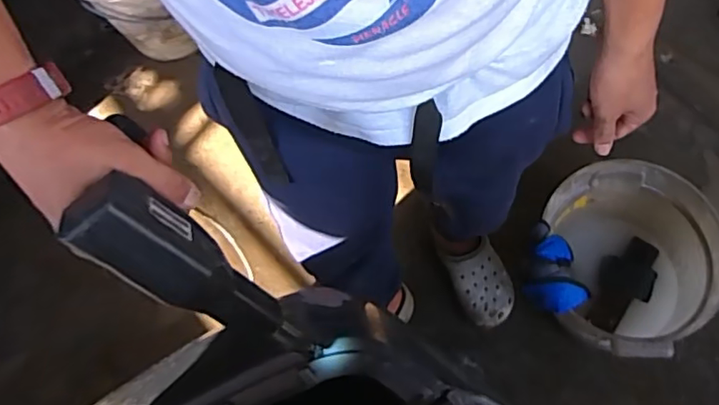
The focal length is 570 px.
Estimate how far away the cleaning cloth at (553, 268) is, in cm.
96.7
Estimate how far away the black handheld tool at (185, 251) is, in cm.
41.1
